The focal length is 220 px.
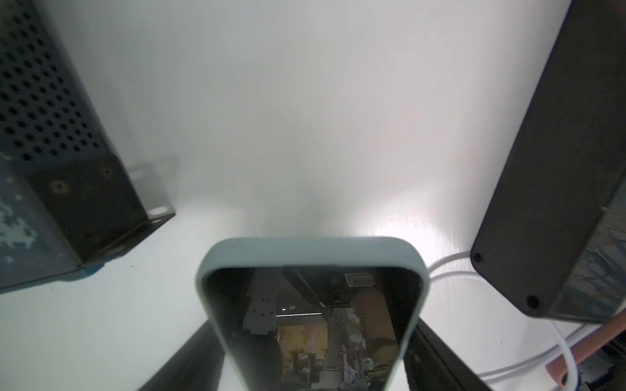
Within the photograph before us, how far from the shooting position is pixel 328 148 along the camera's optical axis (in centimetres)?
12.2

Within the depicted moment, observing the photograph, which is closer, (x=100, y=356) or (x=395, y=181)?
(x=395, y=181)

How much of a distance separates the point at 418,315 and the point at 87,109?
179mm

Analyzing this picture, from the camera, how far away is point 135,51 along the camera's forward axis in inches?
4.36

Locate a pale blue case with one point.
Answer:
[311, 305]

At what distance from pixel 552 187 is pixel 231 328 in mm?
147

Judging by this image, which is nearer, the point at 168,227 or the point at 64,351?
the point at 168,227

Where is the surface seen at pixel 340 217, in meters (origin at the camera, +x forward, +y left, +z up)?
(0.133, -0.017, -0.013)

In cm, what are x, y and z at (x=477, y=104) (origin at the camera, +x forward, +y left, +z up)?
(11.5, -8.7, 4.4)

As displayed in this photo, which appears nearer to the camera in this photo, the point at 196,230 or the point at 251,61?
the point at 251,61

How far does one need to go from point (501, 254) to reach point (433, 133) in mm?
71

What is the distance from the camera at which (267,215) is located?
134mm

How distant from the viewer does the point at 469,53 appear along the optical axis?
0.108 meters

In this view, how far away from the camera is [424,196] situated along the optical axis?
0.129 meters

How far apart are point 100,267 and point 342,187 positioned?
12.7 centimetres

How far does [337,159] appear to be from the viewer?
0.124 metres

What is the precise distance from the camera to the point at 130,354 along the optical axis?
0.168 m

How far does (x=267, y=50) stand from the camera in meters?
0.110
